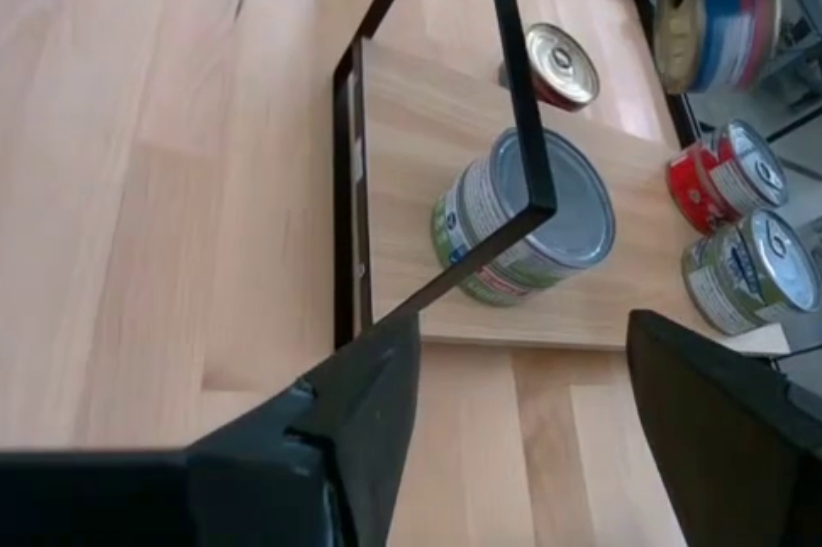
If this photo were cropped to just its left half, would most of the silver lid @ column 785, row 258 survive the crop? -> no
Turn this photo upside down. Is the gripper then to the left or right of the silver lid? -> right
